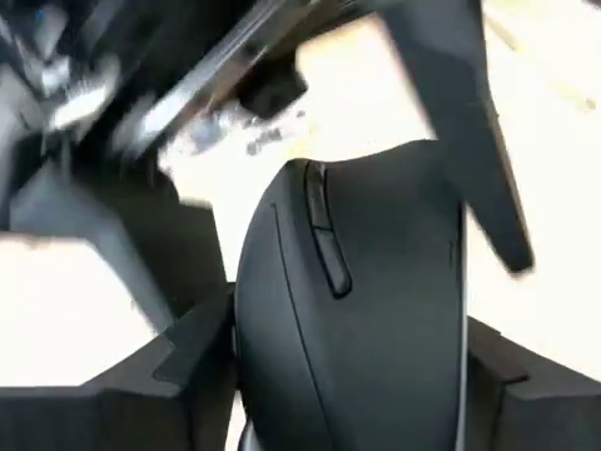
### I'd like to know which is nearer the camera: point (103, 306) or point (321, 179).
Point (321, 179).

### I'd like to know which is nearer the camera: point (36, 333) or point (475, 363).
Point (475, 363).

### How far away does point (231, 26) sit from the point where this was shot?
Approx. 11.3 cm.

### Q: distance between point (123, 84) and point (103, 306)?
Approx. 25.8 cm.

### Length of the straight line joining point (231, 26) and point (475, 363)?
Approx. 10.2 cm.

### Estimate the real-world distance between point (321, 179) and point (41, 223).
Approx. 9.0 cm.

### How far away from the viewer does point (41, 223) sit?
Approx. 11.8 cm.

